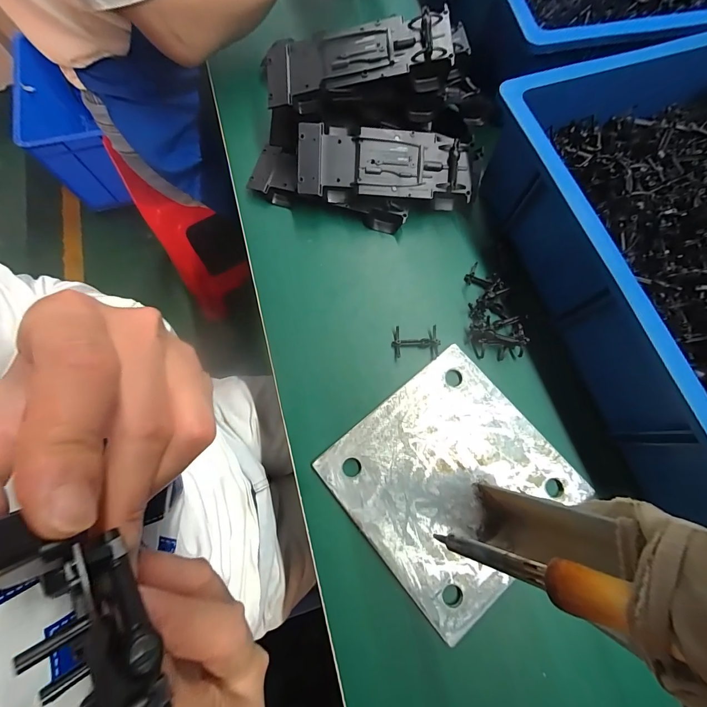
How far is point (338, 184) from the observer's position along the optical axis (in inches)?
14.44

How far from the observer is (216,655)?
124mm

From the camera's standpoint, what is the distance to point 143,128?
531mm

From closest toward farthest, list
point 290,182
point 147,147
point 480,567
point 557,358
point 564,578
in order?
point 564,578, point 480,567, point 557,358, point 290,182, point 147,147

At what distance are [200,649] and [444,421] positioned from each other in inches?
10.32

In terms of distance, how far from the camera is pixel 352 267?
0.384 m

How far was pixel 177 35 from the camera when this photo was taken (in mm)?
382

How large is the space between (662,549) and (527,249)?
30.2cm

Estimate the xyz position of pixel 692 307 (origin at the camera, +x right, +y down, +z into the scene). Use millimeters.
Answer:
(321, -43, 309)

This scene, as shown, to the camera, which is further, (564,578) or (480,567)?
(480,567)

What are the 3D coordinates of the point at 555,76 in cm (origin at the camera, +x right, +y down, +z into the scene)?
(19.9, -27.2, 32.2)

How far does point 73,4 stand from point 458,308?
1.979 ft

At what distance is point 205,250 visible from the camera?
0.895 m

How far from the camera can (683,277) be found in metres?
0.311

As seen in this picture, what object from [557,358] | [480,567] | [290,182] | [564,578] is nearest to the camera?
[564,578]

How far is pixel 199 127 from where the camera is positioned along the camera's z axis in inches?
22.75

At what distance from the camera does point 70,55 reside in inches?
17.87

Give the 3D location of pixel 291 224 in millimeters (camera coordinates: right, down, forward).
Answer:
(-76, -158, 402)

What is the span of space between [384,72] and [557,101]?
184 mm

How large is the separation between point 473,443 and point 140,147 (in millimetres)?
687

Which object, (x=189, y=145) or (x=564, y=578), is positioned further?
(x=189, y=145)

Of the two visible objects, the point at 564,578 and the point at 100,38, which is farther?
the point at 100,38

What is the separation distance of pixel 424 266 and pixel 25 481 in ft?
1.244
